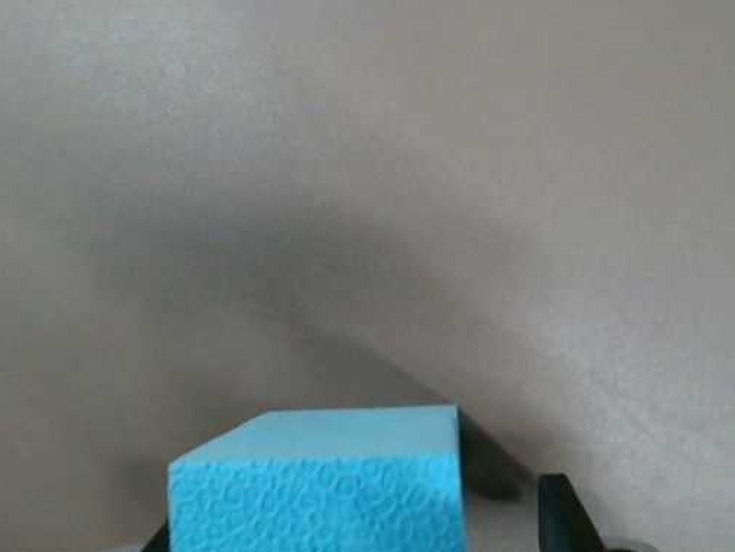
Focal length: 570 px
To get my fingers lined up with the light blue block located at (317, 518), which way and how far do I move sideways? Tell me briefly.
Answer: 0.9 centimetres left.
